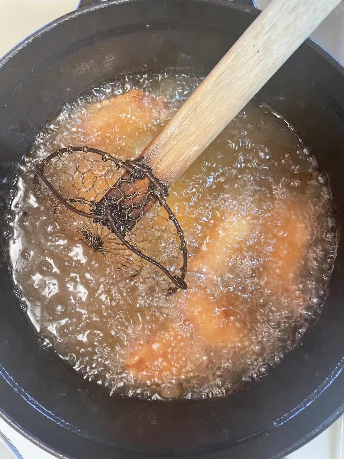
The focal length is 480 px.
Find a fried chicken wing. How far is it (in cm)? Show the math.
Position in the image: (115, 139)
Opposite edges: (72, 197), (149, 95)
Size in the image = √((149 - 72)² + (197 - 95)²) = 128 px
Physical size ≈ 8.5 cm
Depth = focal length · physical size / size in the image = 480 · 8.5 / 128 = 31.9 cm
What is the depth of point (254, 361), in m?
0.301
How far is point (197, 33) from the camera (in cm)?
30.0
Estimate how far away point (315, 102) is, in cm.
29.9
